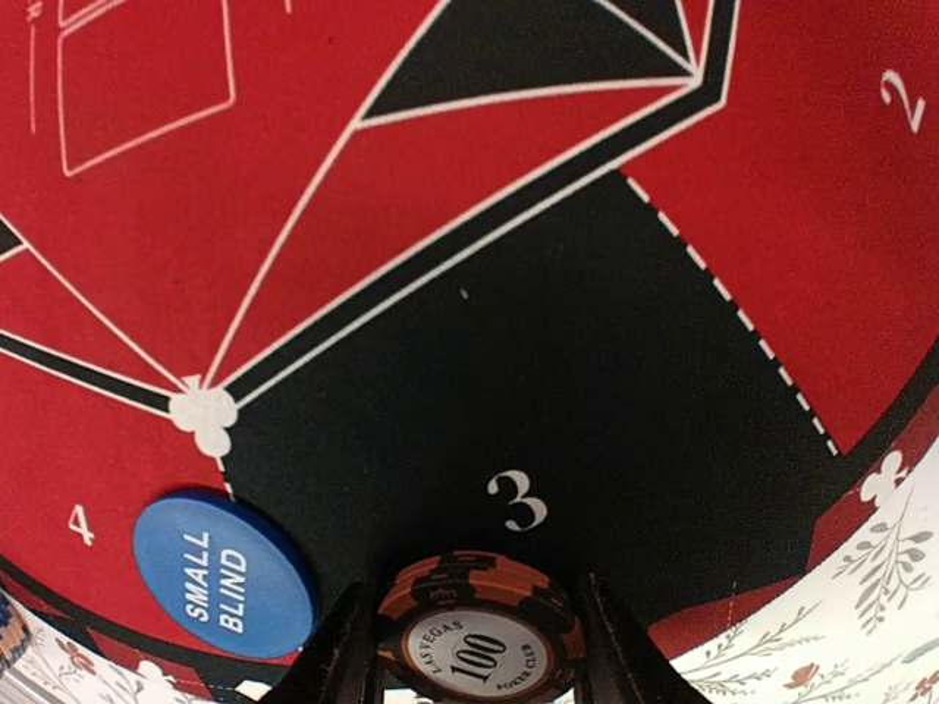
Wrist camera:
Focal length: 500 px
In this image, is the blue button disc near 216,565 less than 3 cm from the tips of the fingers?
nope
